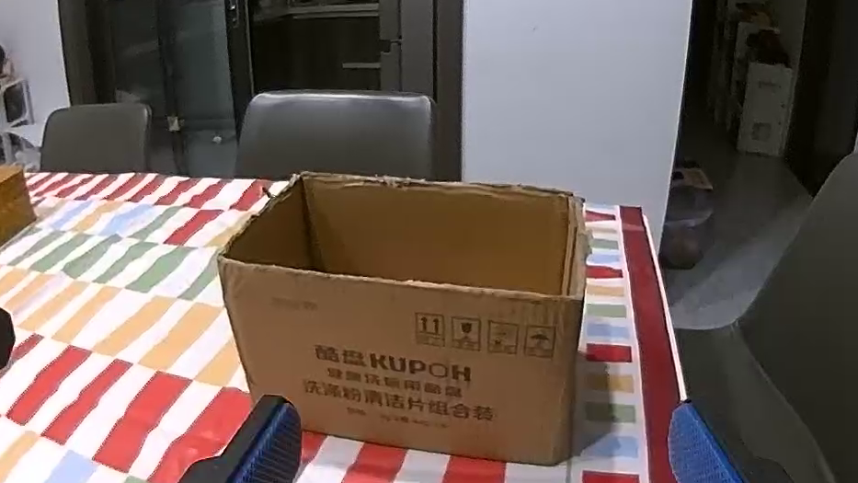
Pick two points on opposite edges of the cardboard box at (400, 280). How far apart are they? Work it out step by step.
Physical size: about 19.8 cm
Opposite edges: (386, 443), (409, 182)
Apparent size = sqrt((409 - 386)^2 + (443 - 182)^2) = 262 px
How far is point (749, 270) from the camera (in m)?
2.02
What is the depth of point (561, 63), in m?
1.40
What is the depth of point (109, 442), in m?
0.36
